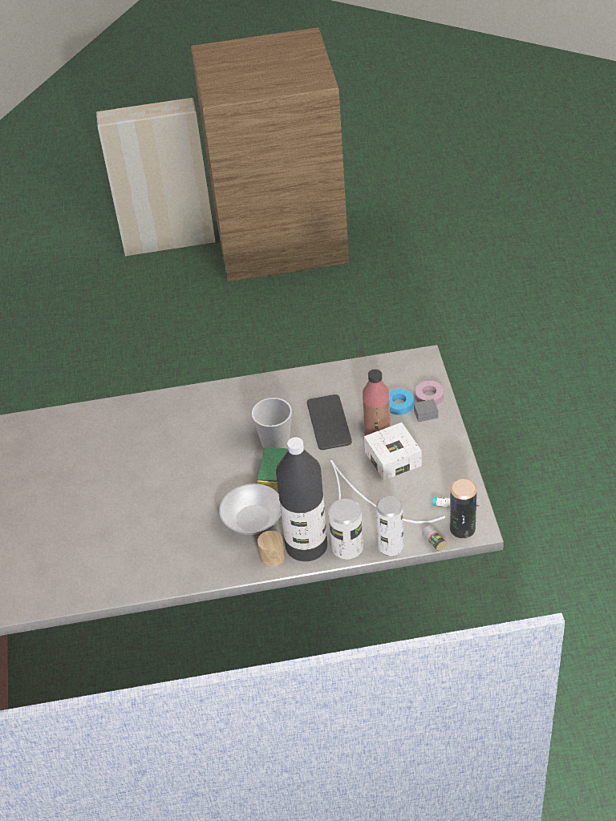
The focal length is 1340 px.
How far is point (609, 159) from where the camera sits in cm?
483.3

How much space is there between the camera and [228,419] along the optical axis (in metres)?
3.038

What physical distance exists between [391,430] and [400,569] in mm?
814

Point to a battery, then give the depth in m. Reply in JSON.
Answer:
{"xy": [434, 538], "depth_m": 2.732}

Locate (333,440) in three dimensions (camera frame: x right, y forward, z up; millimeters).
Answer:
(56, 2961, -66)

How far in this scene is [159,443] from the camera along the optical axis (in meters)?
3.001

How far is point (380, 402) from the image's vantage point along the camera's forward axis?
287.3 centimetres

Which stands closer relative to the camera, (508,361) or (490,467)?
(490,467)

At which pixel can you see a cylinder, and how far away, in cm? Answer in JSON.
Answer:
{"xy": [271, 548], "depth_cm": 270.5}

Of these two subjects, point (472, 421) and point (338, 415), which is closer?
point (338, 415)

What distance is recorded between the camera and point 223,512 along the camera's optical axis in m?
2.812

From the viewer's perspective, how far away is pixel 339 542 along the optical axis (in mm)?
2700

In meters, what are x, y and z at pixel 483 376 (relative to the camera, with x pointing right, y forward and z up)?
(0.537, 4.114, 0.105)

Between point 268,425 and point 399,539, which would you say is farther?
point 268,425

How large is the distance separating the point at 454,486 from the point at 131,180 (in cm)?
214.4

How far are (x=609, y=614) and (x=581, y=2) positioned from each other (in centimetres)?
272.2

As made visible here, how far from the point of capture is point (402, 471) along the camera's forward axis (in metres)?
2.887

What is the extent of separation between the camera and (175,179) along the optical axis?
4.440m

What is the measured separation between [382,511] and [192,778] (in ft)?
2.051
